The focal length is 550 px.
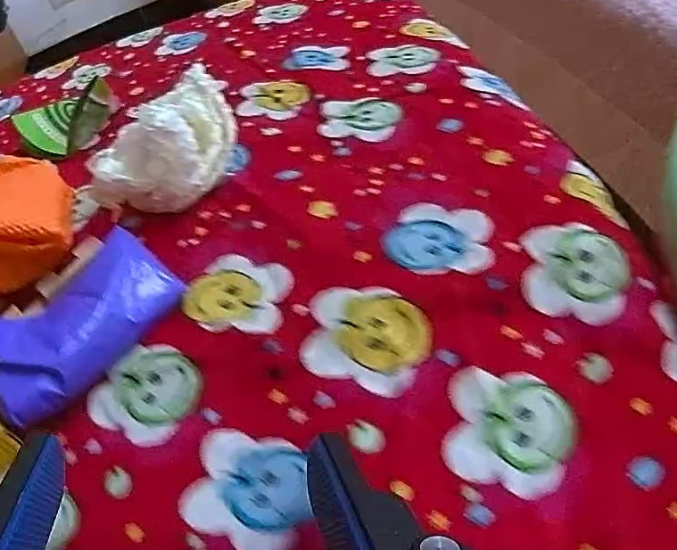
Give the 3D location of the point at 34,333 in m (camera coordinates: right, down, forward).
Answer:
(-0.097, 0.019, 0.158)

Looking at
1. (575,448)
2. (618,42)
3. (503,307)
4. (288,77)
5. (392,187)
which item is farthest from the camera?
(618,42)

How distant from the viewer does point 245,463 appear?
148mm

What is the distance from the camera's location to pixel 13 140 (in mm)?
315

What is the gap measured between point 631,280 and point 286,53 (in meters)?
0.235

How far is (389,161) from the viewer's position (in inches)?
8.95

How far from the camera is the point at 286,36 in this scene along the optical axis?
1.090 ft

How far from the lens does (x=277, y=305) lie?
185 mm

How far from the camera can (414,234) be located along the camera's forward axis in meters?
0.196

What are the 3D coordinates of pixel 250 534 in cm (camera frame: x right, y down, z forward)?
(-2.1, 6.8, 13.3)

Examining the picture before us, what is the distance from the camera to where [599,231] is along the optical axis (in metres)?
0.178

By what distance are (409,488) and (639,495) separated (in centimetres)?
6.5

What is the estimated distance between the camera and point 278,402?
16.1cm

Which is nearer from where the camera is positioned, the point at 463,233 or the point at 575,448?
the point at 575,448

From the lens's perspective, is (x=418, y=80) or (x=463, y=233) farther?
(x=418, y=80)

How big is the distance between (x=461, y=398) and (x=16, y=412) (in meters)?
0.135

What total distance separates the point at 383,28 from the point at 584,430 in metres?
0.259

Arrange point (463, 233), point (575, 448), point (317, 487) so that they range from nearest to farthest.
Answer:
point (317, 487) → point (575, 448) → point (463, 233)

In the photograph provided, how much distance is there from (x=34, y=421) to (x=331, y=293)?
10.6 cm

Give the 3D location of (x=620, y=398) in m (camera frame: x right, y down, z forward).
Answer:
(0.084, 0.033, 0.143)

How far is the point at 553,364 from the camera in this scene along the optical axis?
0.155 meters

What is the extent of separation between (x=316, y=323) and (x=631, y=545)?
117 mm

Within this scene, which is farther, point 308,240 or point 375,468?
point 308,240
